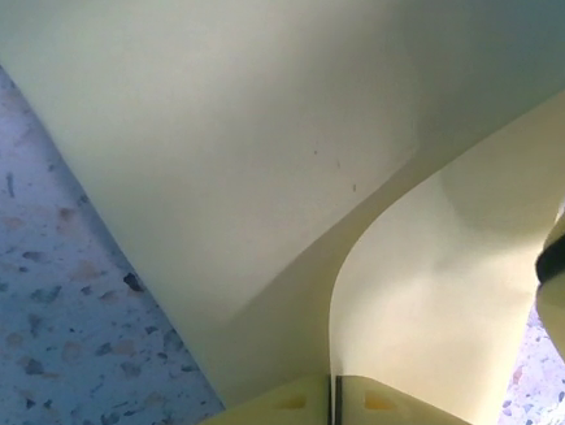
The spot at pixel column 120, row 221 closer than 4 cm to the lens? Reply YES or NO.
NO
Depth estimate for the spot at pixel column 79, row 269, please. Roughly is fine.
approximately 8 cm
distance camera the spot at pixel column 466, row 24
Roughly is fine.
approximately 9 cm
How far off is the spot at pixel column 318, row 3 from whoever took this picture? Roughly is fine.
approximately 8 cm
How far does the camera sit from the spot at pixel column 138, row 368? Roughly is fine.
approximately 9 cm
Along the viewing direction, how far away is the spot at pixel column 535, row 17? Roughly is fine.
approximately 9 cm
What's the range from the camera to the spot at pixel column 12, row 393? Roughly is fine.
approximately 8 cm
